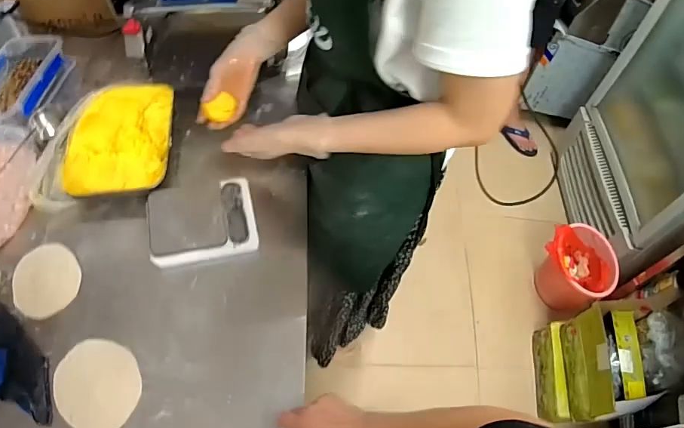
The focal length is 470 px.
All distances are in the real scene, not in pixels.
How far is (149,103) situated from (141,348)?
0.464 m

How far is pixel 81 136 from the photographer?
74.5cm

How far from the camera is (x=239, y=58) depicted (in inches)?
27.96

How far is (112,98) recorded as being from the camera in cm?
78.4

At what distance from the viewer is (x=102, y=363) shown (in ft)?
1.967

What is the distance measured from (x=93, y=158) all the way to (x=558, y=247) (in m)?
1.373

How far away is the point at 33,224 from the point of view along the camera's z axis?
696 mm

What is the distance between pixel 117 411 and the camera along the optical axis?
0.568 m

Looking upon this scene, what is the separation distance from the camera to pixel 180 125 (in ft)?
2.790

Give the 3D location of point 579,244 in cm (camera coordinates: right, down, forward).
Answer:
(88.1, 7.3, 155.9)

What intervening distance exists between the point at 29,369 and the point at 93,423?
0.472ft

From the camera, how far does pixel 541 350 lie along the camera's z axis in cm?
145.0

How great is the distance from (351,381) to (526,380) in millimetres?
617

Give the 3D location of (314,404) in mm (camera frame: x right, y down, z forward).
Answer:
(-31, 238, 546)

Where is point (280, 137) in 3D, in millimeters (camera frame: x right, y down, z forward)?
(-83, -107, 637)

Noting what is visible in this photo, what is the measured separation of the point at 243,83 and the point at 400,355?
1038mm

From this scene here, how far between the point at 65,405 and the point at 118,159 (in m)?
0.433

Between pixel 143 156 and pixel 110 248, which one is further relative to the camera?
pixel 143 156

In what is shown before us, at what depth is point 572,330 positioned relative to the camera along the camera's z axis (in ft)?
4.409
